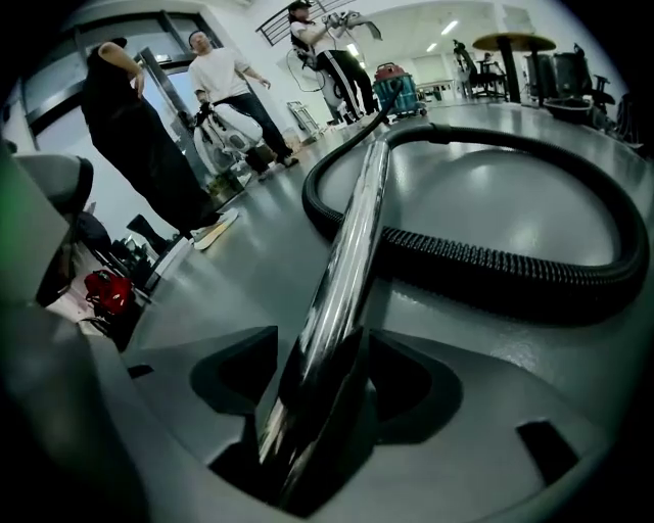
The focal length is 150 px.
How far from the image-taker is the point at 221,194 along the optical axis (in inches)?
73.59

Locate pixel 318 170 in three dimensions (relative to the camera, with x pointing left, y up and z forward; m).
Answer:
(0.020, 0.304, 0.511)

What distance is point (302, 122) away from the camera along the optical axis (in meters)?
2.893

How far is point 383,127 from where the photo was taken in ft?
2.799

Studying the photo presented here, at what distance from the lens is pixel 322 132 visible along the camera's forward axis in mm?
3433

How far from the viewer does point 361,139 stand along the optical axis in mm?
641

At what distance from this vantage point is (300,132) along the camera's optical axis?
299.2 centimetres

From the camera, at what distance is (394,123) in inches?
34.20

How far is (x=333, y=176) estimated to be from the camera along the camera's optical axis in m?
0.476

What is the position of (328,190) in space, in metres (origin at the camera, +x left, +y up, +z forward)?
(-0.013, 0.180, 0.410)

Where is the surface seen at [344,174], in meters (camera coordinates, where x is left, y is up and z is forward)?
(-0.065, 0.252, 0.445)

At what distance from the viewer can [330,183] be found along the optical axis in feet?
1.449
